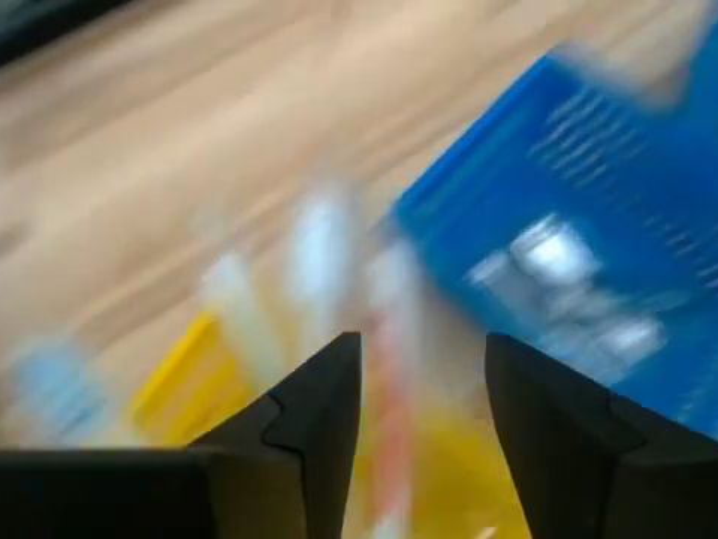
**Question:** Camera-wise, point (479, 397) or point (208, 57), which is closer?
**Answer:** point (479, 397)

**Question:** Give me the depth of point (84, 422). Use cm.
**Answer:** 22.0 centimetres

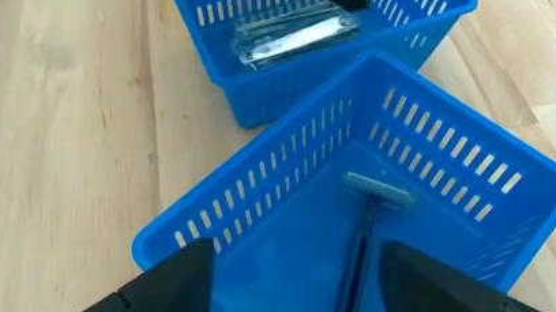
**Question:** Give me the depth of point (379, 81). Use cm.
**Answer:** 22.8 centimetres

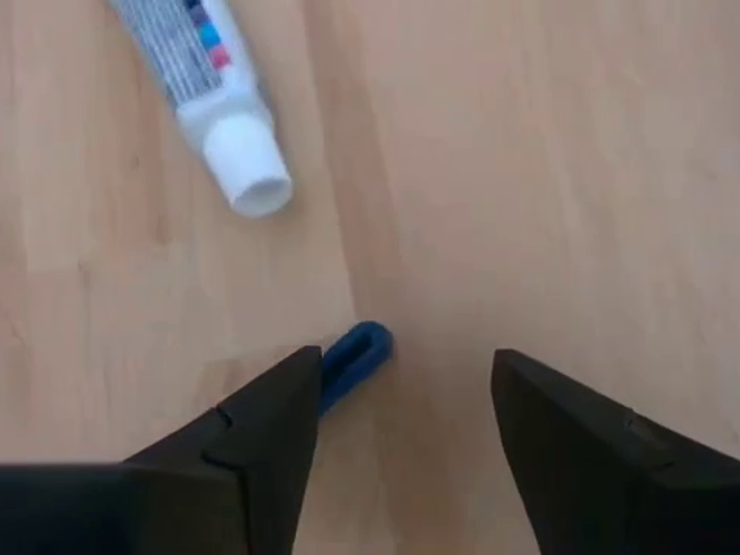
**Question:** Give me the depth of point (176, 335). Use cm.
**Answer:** 12.7 centimetres

